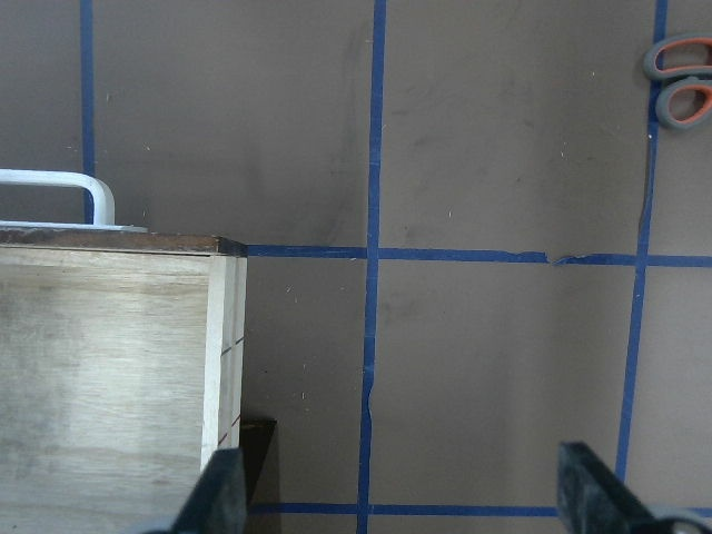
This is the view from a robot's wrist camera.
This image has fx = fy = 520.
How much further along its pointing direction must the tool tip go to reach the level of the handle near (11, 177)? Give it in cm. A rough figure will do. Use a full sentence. In the gripper's forward direction, the gap from the tips to the handle near (11, 177) measures 15 centimetres.
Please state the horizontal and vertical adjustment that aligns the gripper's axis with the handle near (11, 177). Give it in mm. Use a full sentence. The sideways and vertical offset from the gripper's axis to the handle near (11, 177) is 216 millimetres to the left and 96 millimetres up.
